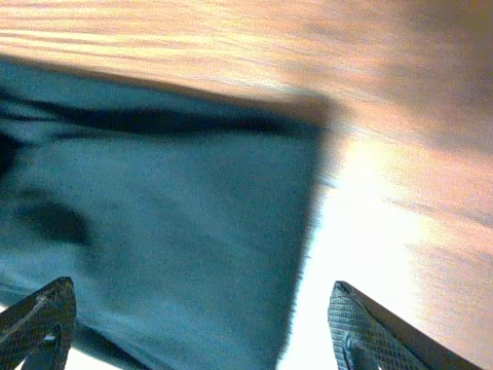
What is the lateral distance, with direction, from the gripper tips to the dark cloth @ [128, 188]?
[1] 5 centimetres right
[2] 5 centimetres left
[2]
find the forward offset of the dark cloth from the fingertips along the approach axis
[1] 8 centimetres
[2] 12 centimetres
[2]
